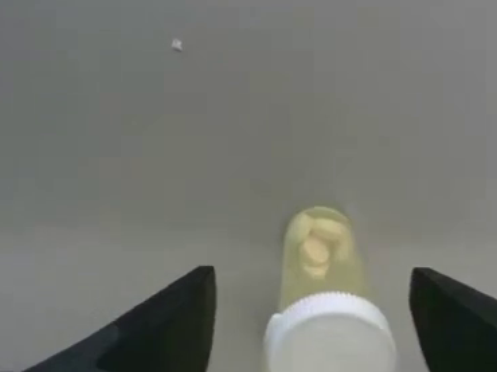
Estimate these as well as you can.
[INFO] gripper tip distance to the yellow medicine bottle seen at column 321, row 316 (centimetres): 2.5
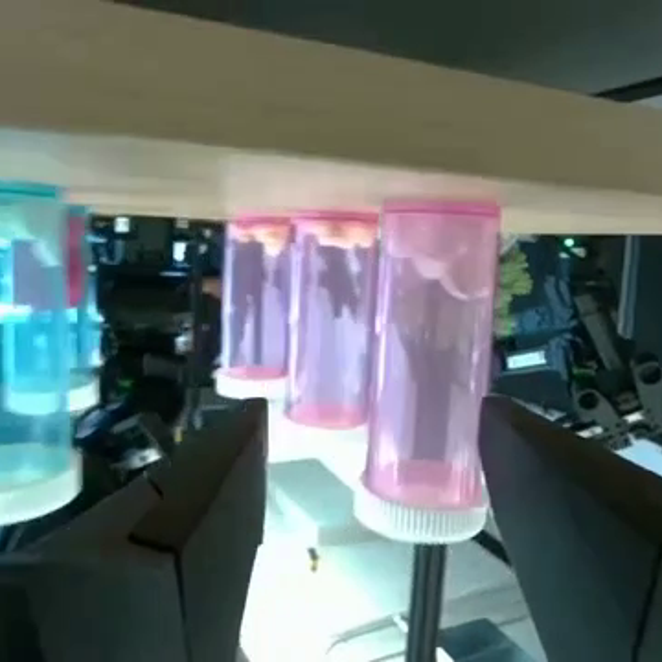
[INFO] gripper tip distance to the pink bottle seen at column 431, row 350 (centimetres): 1.7
